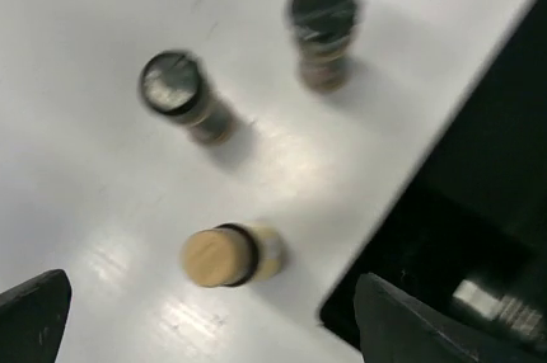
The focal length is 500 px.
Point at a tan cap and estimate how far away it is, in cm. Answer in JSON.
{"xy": [215, 258], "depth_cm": 23.2}
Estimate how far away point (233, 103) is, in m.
0.389
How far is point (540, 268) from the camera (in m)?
0.336
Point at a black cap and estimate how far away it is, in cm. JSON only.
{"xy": [171, 83], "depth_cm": 29.2}
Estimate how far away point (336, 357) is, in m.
0.367
